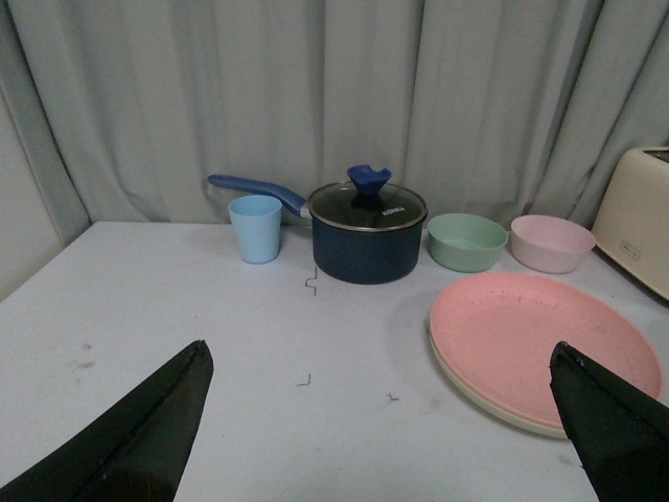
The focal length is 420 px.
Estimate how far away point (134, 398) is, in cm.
7.7
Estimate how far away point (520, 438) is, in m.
0.373
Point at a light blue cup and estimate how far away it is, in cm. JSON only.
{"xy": [254, 213], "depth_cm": 62.9}
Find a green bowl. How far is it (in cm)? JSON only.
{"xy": [452, 250], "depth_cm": 60.1}
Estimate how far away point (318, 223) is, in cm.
56.8
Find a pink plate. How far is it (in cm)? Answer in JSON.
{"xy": [498, 323], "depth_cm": 50.1}
